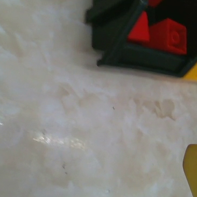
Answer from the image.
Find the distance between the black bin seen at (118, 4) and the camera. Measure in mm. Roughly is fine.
180

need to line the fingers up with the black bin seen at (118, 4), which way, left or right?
right

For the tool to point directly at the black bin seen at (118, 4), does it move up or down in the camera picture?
up

